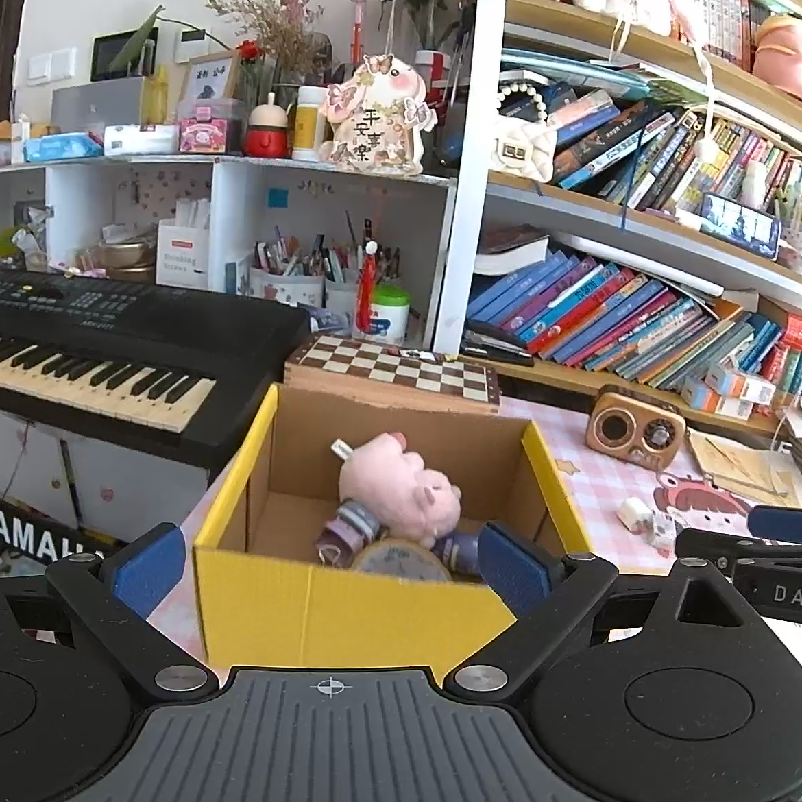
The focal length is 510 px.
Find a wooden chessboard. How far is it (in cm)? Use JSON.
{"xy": [367, 372], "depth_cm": 67.4}
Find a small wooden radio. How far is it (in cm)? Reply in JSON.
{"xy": [641, 430], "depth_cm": 59.4}
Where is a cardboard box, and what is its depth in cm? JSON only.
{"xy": [272, 607], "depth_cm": 27.2}
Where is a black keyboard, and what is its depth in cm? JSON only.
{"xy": [169, 372], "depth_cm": 67.4}
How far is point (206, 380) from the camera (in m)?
0.659
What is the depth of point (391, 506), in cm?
39.1
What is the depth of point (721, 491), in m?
0.570
